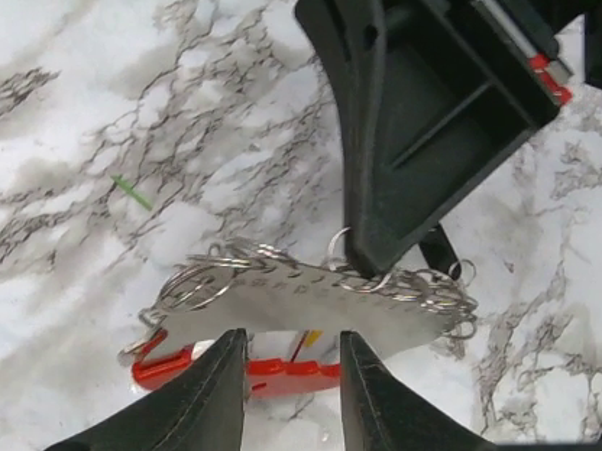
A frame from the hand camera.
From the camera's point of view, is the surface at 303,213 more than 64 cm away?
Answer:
no
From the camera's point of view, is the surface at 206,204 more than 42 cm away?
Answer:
no
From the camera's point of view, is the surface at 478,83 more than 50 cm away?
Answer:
no
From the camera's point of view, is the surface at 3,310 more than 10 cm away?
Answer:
yes
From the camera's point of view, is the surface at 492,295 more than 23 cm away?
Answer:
yes
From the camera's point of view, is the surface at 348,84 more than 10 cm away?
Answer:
yes
